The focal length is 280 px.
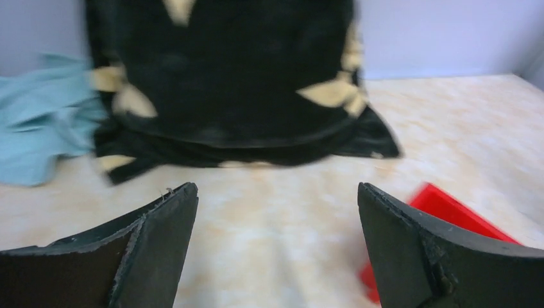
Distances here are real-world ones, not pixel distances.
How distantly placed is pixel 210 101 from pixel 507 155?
0.512m

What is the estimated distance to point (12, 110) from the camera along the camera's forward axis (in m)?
0.387

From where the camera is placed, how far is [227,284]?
0.286 meters

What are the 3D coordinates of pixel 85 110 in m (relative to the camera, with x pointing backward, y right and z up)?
(-0.405, -0.282, 0.064)

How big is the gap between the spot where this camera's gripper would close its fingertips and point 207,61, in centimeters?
18.6

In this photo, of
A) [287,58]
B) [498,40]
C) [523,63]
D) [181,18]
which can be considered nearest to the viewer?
[181,18]

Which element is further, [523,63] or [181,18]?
[523,63]

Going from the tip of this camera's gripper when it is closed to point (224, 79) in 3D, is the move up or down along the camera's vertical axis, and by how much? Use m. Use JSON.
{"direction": "up", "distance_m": 0.098}

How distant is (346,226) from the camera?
1.140 feet

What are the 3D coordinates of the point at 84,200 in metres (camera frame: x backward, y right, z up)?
(-0.336, -0.236, -0.057)

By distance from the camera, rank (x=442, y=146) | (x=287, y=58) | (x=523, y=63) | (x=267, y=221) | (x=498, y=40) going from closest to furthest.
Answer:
(x=287, y=58) < (x=267, y=221) < (x=442, y=146) < (x=498, y=40) < (x=523, y=63)

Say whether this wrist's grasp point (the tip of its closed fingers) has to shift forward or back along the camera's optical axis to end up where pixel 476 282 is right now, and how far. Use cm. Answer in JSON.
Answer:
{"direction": "back", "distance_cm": 9.0}

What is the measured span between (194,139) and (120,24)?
14.2cm

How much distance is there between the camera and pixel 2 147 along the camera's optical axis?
14.16 inches

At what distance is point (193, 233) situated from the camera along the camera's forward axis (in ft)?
1.056

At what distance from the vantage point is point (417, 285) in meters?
0.085

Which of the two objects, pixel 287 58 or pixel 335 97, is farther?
pixel 335 97

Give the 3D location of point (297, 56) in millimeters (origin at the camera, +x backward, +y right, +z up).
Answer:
(-289, 22, 102)

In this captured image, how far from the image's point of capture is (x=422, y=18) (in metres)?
0.571

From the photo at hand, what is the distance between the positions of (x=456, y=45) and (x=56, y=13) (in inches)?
31.24

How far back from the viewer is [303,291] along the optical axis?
28.8 centimetres

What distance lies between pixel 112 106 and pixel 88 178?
100 millimetres

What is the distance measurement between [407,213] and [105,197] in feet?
1.166

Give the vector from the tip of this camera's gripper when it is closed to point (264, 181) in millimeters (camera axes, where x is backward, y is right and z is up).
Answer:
(-237, -17, -18)

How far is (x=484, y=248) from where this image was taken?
0.067 m

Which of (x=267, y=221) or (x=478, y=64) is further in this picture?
(x=478, y=64)

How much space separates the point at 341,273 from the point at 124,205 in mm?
270
